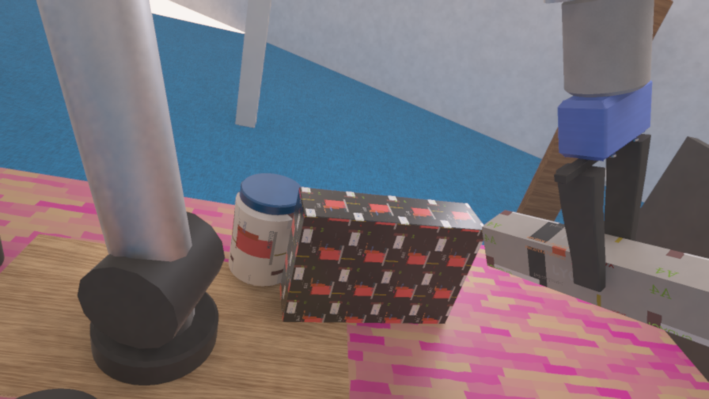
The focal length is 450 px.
Q1. Tell me the distance from the viewpoint to the jar at (262, 228). Measure in millimeters. A rough figure will do. Just the number.
A1. 545

Q2. Tell me the distance from the viewpoint to the box at (376, 258). Measure in millimeters. A rough figure will do. Just the number.
A2. 528

Q3. Tell me the distance from the viewpoint to the spot at pixel (282, 310). Measure in millimeters. A rough figure will do. Just the number.
A3. 559

Q4. Tell me the distance from the viewpoint to the spot at pixel (114, 112). Measure in millimeters. A rough figure will do. Just the number.
A4. 334

Q5. Tell me the distance from the viewpoint to the spot at pixel (96, 256). Measure in millimeters. A rough figure will do. Just the number.
A5. 578

